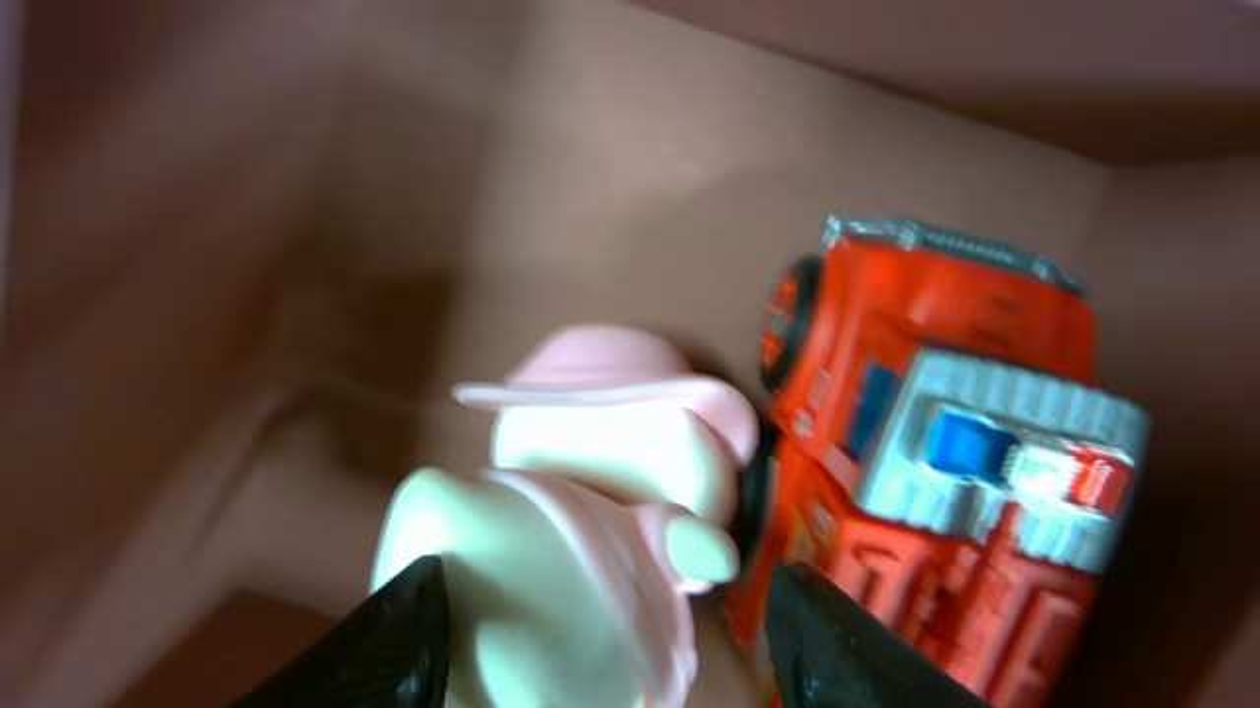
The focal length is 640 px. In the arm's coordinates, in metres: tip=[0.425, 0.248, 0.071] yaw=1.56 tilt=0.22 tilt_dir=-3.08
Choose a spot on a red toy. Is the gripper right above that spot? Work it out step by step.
Red toy: pixel (959, 451)
Spot straight below the gripper: (624, 551)
Offset right in the picture ≈ 0.052 m
Offset up in the picture ≈ 0.019 m
Picture right, in the arm's axes = (cos(yaw), sin(yaw)) = (cos(1.56), sin(1.56)) = (0.011, 1.000)
Picture up, in the arm's axes = (-sin(yaw), cos(yaw)) = (-1.000, 0.011)
Move = offset right · picture right + offset up · picture up = 0.052 · (0.011, 1.000) + 0.019 · (-1.000, 0.011) = (-0.018, 0.052) m
Goal = tip + move = (0.425, 0.248) + (-0.018, 0.052) = (0.407, 0.300) m
Distance to move = √((-0.018)² + 0.052²) = 0.055 m
Lined up (within 0.02 m)? 0.055 ≥ 0.02, so no
